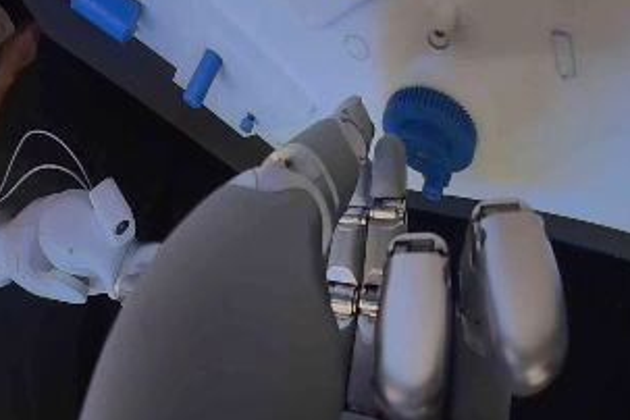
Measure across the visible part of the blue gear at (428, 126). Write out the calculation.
Actual size ≈ 5.4 cm
Edges: (406, 88), (456, 172)
Size in the image = √((456 − 406)² + (172 − 88)²) = 98 px
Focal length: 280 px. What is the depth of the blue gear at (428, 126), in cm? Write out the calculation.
Depth = focal length × actual size / size in the image = 280 × 5.4 / 98 = 15.4 cm
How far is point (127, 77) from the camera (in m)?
0.460
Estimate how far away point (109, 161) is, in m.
0.622
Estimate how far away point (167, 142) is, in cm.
66.1
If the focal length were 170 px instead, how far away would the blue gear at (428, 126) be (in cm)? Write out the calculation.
Depth = focal length × actual size / size in the image = 170 × 5.4 / 98 = 9.4 cm
